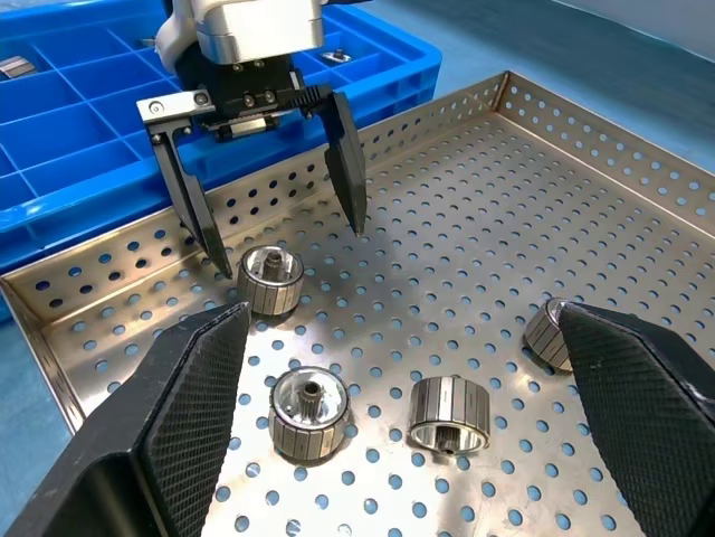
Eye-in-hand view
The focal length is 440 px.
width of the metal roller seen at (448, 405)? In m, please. 0.033 metres
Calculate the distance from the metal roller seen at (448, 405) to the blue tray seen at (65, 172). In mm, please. 253 millimetres
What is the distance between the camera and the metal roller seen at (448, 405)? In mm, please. 185 millimetres
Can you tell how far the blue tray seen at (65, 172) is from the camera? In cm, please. 25.9 centimetres
